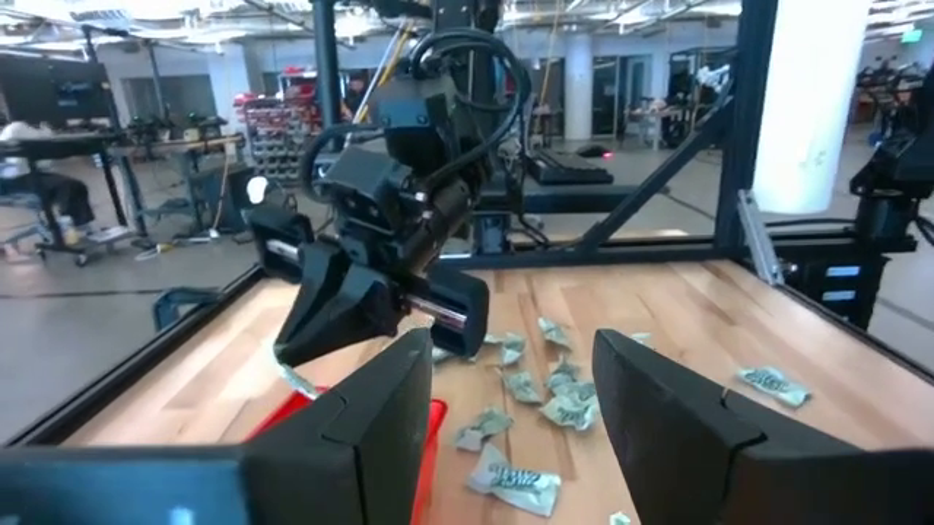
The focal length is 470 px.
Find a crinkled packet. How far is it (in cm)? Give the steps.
Position in the image: (523, 487)
Endpoints: (478, 465), (555, 500)
Size in the image = sqrt((555 - 478)**2 + (500 - 465)**2) = 85 px
True size ~ 5.5 cm
Distance = focal length * true size / size in the image = 470 * 5.5 / 85 = 30.4 cm
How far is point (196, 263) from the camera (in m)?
3.19
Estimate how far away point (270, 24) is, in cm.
369.2
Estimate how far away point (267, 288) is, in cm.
65.7
